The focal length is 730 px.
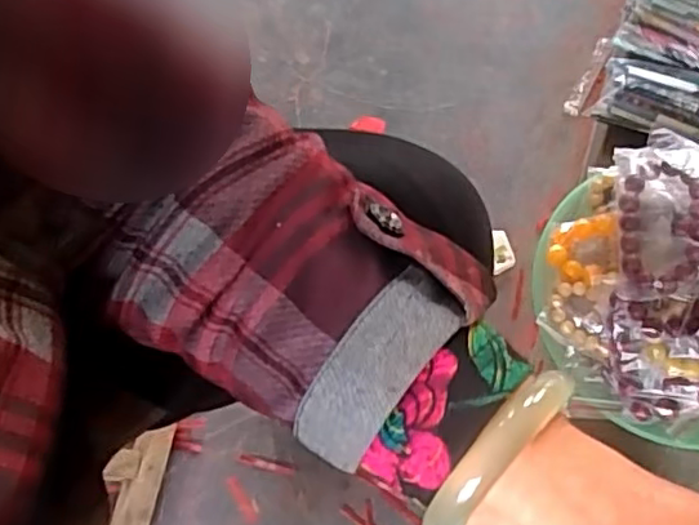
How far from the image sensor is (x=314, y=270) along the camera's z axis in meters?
0.275

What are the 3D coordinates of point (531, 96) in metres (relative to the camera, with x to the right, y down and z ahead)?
(0.246, -0.222, 0.923)

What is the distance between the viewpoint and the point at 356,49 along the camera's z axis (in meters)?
0.976

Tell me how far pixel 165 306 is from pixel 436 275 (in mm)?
105

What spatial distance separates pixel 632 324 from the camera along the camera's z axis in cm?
48.9

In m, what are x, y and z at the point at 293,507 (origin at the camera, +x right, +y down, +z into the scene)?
(-0.046, 0.238, 0.764)

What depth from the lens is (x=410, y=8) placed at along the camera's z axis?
100.4 cm

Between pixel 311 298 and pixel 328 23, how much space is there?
80.2cm

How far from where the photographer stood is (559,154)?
874mm

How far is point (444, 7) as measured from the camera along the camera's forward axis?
1.007 meters

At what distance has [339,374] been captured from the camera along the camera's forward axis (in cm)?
26.4

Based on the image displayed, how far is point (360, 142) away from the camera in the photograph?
386mm

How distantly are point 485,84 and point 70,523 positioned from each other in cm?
73.5

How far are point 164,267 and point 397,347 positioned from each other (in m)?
0.096

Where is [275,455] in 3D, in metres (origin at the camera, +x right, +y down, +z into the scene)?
(-0.066, 0.192, 0.784)

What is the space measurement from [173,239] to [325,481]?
1.743ft

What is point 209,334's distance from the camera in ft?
0.948
